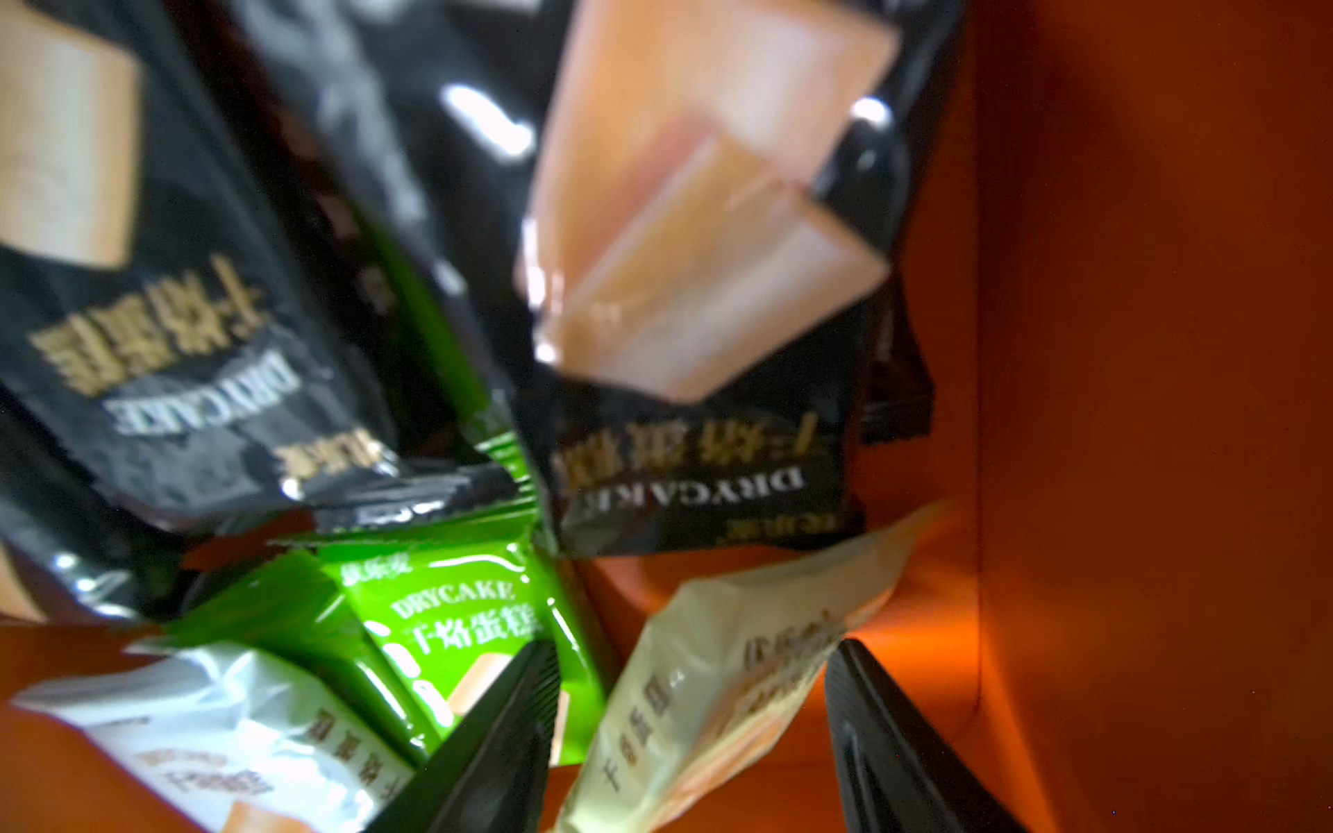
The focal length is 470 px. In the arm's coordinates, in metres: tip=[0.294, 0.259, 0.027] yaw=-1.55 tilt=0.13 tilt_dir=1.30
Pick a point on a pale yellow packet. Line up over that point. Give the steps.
Pale yellow packet: at (727, 671)
Where the gripper would land: (696, 680)
Offset right in the picture ≈ 0.005 m
Offset up in the picture ≈ 0.026 m
Picture right, in the arm's axes = (cos(yaw), sin(yaw)) = (cos(-1.55), sin(-1.55)) = (0.021, -1.000)
Picture up, in the arm's axes = (-sin(yaw), cos(yaw)) = (1.000, 0.021)
Move = offset right × picture right + offset up × picture up = 0.005 × (0.021, -1.000) + 0.026 × (1.000, 0.021) = (0.026, -0.004) m
Target = tip + move = (0.294, 0.259) + (0.026, -0.004) = (0.320, 0.255) m
Length of the move = √(0.026² + (-0.004)²) = 0.026 m
Lined up to begin with (within 0.02 m)? 0.026 ≥ 0.02, so no
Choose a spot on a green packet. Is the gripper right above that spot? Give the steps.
Green packet: at (463, 605)
Where the gripper would land: (696, 680)
Offset right in the picture ≈ -0.045 m
Offset up in the picture ≈ 0.017 m
Picture right, in the arm's axes = (cos(yaw), sin(yaw)) = (cos(-1.55), sin(-1.55)) = (0.021, -1.000)
Picture up, in the arm's axes = (-sin(yaw), cos(yaw)) = (1.000, 0.021)
Move = offset right × picture right + offset up × picture up = -0.045 × (0.021, -1.000) + 0.017 × (1.000, 0.021) = (0.016, 0.045) m
Target = tip + move = (0.294, 0.259) + (0.016, 0.045) = (0.310, 0.304) m
Length of the move = √(0.016² + 0.045²) = 0.048 m
Lined up (within 0.02 m)? 0.048 ≥ 0.02, so no
